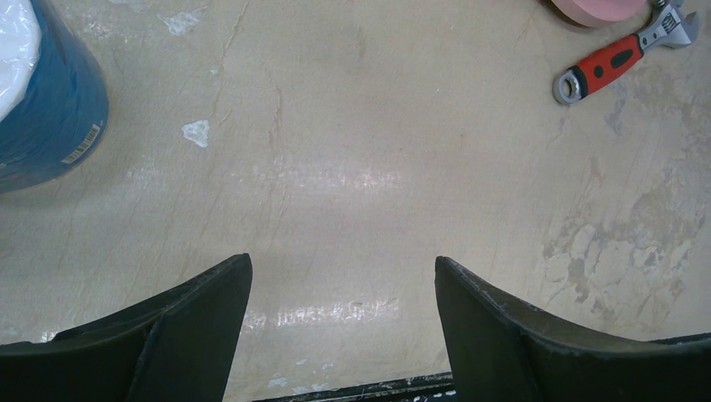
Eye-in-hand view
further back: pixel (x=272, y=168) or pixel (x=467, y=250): Pixel (x=467, y=250).
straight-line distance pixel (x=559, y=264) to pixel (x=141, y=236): 37 centimeters.
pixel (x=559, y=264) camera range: 36 centimeters.
